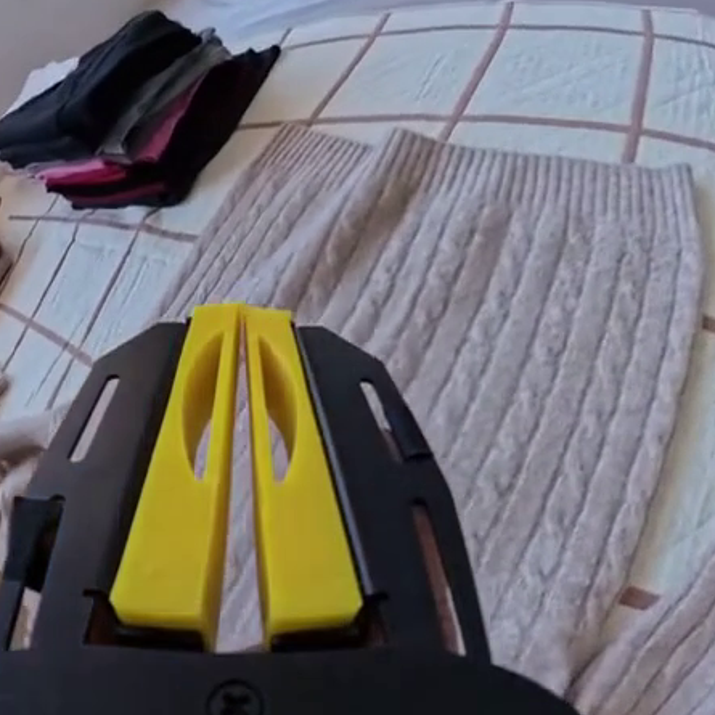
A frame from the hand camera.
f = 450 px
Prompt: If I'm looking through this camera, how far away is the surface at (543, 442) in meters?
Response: about 0.26 metres

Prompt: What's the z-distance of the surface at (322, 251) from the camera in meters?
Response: about 0.37 metres

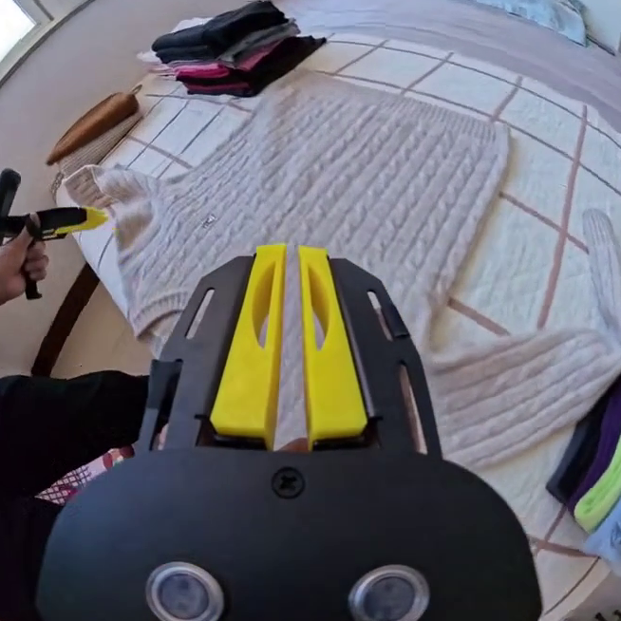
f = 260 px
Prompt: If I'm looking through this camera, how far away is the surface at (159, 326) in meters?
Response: about 0.34 metres

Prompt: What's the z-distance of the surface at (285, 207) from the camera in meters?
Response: about 0.33 metres

